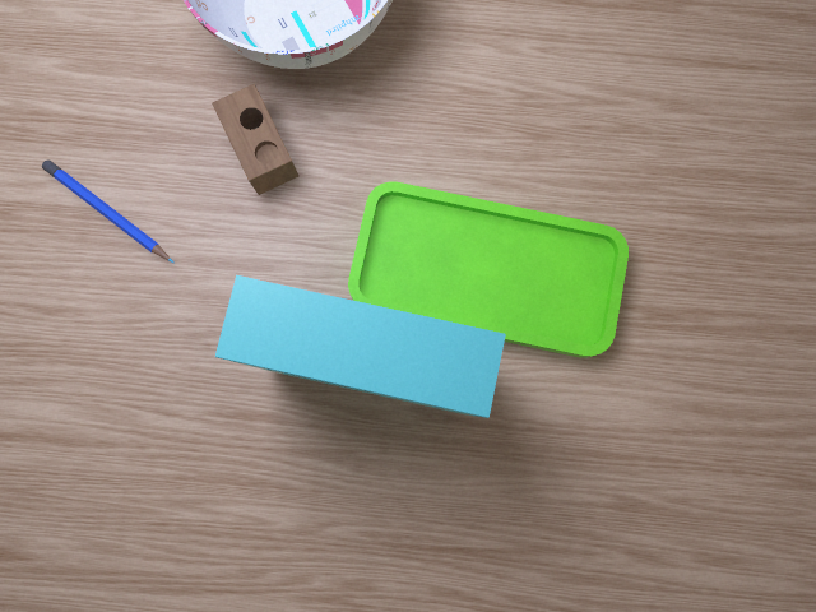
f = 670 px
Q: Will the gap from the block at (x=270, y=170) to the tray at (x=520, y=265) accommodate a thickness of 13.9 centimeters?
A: no
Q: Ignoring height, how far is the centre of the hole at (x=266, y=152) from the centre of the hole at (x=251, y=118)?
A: 3.1 centimeters
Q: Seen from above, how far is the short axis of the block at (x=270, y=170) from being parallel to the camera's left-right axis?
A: 26°
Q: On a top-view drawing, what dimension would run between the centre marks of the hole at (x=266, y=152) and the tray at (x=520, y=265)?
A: 19.7 centimeters
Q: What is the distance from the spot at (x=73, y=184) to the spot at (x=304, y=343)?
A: 30.2 centimeters
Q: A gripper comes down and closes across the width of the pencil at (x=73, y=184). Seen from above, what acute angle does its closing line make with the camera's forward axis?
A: 37°
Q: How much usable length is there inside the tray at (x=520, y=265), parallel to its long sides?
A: 19.8 centimeters
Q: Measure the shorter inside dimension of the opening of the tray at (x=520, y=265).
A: 9.1 centimeters
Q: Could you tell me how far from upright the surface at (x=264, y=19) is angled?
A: 90°
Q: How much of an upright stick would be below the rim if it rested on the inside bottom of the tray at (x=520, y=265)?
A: 1.0 centimeters
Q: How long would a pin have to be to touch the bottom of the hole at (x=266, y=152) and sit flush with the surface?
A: 0.7 centimeters
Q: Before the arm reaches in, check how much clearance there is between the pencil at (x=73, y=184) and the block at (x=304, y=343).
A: 10.0 centimeters
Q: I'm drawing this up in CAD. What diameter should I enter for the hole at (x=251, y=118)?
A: 1.9 centimeters
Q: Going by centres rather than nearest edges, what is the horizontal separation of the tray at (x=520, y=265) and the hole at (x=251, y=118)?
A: 22.2 centimeters
